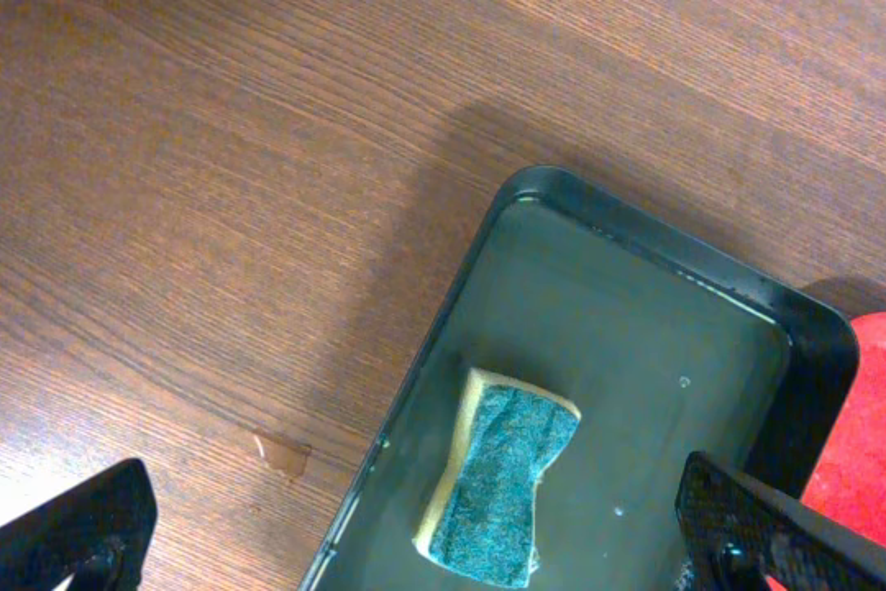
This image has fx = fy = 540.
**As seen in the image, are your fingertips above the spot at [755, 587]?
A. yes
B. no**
A. yes

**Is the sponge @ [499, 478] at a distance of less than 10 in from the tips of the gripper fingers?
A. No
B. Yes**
B. Yes

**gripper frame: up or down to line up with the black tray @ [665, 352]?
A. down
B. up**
A. down

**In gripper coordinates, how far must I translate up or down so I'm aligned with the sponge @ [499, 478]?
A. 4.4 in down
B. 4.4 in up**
A. 4.4 in down

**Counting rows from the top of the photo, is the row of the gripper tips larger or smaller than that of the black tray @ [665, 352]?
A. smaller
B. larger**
B. larger

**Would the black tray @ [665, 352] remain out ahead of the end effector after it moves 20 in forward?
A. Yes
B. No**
B. No

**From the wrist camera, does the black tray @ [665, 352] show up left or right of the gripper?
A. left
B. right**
B. right

